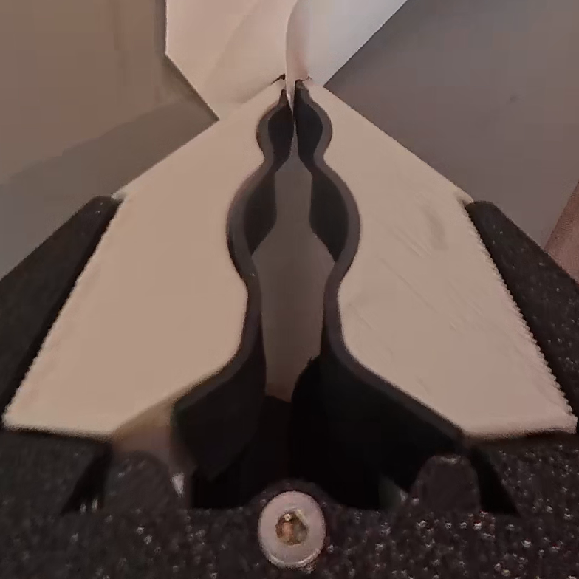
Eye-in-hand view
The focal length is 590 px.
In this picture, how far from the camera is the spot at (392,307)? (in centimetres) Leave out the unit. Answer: 8.1
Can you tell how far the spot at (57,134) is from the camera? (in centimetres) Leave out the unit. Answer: 12.0
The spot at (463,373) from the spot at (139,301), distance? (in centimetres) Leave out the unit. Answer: 4.2
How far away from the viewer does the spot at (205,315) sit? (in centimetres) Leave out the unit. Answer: 8.0
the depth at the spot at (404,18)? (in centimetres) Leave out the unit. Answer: 15.9
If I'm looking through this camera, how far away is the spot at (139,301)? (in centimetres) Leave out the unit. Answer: 8.2
